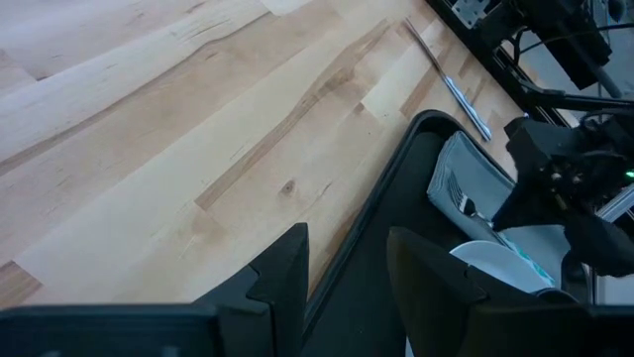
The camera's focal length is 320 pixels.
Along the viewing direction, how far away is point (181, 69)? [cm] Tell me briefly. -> The camera sees point (181, 69) at a depth of 28.2 centimetres.
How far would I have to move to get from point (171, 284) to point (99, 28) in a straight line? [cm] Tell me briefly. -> Point (171, 284) and point (99, 28) sit about 21.4 centimetres from each other.
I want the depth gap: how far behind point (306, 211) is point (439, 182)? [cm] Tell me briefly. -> Measured from the camera, point (439, 182) sits behind point (306, 211) by 8.6 centimetres.
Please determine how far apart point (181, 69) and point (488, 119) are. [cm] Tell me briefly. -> The estimated distance from point (488, 119) to point (181, 69) is 46.6 centimetres.
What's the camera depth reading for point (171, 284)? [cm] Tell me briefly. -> The distance from the camera to point (171, 284) is 22.0 centimetres.
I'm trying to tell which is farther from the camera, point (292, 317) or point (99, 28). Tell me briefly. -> Comparing point (292, 317) with point (99, 28), the object at greater depth is point (99, 28).
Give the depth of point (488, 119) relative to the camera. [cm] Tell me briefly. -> Point (488, 119) appears at a camera distance of 52.2 centimetres.
